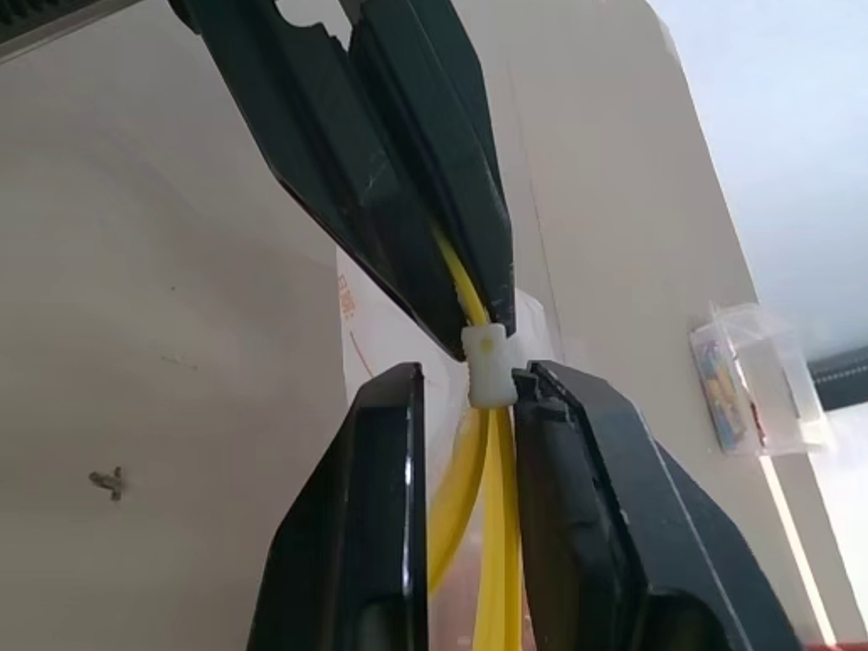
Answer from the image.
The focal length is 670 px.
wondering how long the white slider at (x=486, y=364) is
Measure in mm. 11
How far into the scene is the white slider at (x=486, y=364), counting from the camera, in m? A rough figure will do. 0.09
